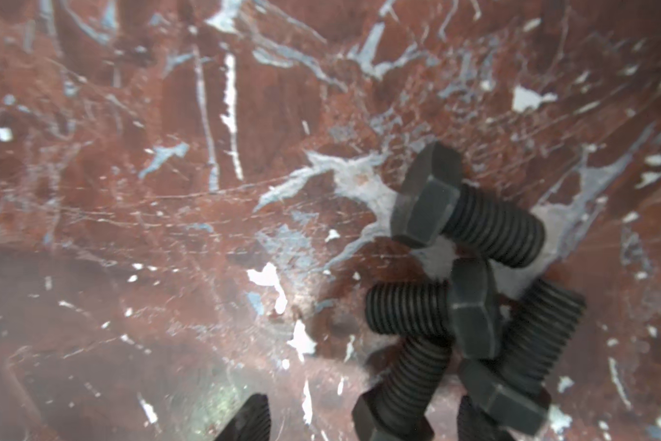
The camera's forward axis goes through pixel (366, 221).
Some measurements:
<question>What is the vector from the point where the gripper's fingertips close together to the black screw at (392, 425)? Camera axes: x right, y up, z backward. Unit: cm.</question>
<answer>(0.8, -0.2, 0.5)</answer>
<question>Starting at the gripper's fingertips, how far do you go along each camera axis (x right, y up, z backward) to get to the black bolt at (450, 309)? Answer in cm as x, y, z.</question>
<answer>(2.0, 3.2, 1.9)</answer>
